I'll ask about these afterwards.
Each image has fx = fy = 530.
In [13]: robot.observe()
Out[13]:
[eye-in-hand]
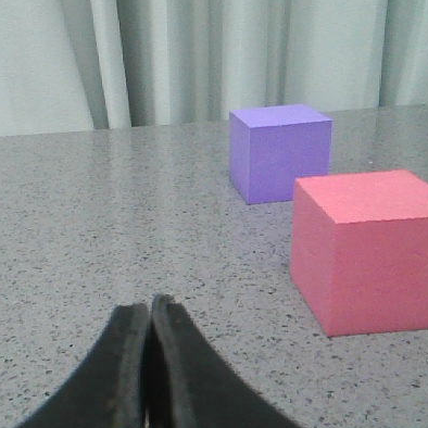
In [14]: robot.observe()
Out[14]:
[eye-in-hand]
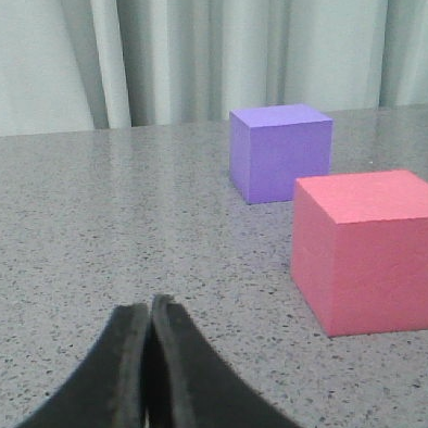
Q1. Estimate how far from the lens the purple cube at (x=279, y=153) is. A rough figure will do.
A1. 0.39 m

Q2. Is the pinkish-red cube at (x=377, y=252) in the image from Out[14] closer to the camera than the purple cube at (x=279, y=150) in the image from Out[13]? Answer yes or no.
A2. Yes

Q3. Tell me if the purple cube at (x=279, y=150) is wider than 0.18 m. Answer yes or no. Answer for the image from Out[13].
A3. No

